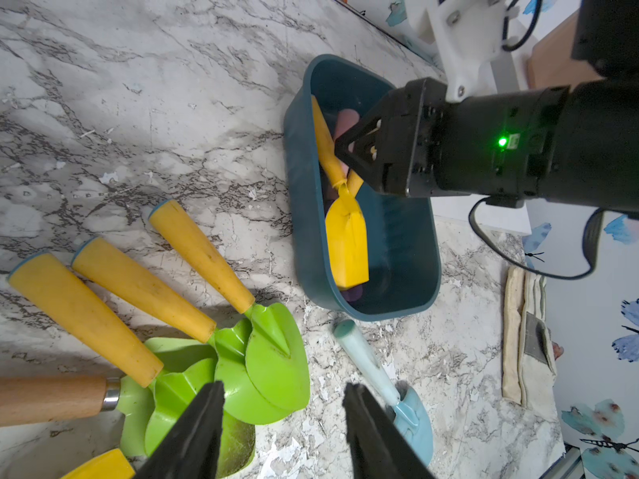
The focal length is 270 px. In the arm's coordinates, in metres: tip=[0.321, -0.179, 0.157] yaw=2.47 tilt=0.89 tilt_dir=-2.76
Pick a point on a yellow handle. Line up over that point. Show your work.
Yellow handle: pixel (171, 222)
Spot straight below the gripper: (196, 360)
Gap right in the image: about -0.028 m
Gap up in the image: about 0.093 m
Image right, in the arm's axes = (cos(yaw), sin(yaw)) = (cos(2.47), sin(2.47)) = (-0.783, 0.622)
Image up, in the arm's axes = (-sin(yaw), cos(yaw)) = (-0.622, -0.783)
Move = gap right * image right + gap up * image up = -0.028 * (-0.783, 0.622) + 0.093 * (-0.622, -0.783) = (-0.036, -0.090) m
Target = tip + move = (0.321, -0.179) + (-0.036, -0.090) = (0.285, -0.269) m
Distance to move = sqrt((-0.036)^2 + (-0.090)^2) = 0.097 m
Lined up before the move (within 0.02 m)? 0.097 >= 0.02, so no
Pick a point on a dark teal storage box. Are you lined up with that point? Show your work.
Dark teal storage box: pixel (400, 290)
Spot straight below the gripper: (196, 360)
Gap right in the image: about 0.225 m
Gap up in the image: about 0.060 m
Image right, in the arm's axes = (cos(yaw), sin(yaw)) = (cos(2.47), sin(2.47)) = (-0.783, 0.622)
Image up, in the arm's axes = (-sin(yaw), cos(yaw)) = (-0.622, -0.783)
Move = gap right * image right + gap up * image up = 0.225 * (-0.783, 0.622) + 0.060 * (-0.622, -0.783) = (-0.213, 0.093) m
Target = tip + move = (0.321, -0.179) + (-0.213, 0.093) = (0.108, -0.086) m
Distance to move = sqrt((-0.213)^2 + 0.093^2) = 0.232 m
Lined up (within 0.02 m)? 0.232 >= 0.02, so no
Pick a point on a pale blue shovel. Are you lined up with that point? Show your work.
Pale blue shovel: pixel (411, 421)
Spot straight below the gripper: (196, 360)
Gap right in the image: about 0.250 m
Gap up in the image: about -0.076 m
Image right, in the arm's axes = (cos(yaw), sin(yaw)) = (cos(2.47), sin(2.47)) = (-0.783, 0.622)
Image up, in the arm's axes = (-sin(yaw), cos(yaw)) = (-0.622, -0.783)
Move = gap right * image right + gap up * image up = 0.250 * (-0.783, 0.622) + (-0.076) * (-0.622, -0.783) = (-0.148, 0.215) m
Target = tip + move = (0.321, -0.179) + (-0.148, 0.215) = (0.173, 0.036) m
Distance to move = sqrt((-0.148)^2 + 0.215^2) = 0.261 m
Lined up (within 0.02 m)? 0.261 >= 0.02, so no
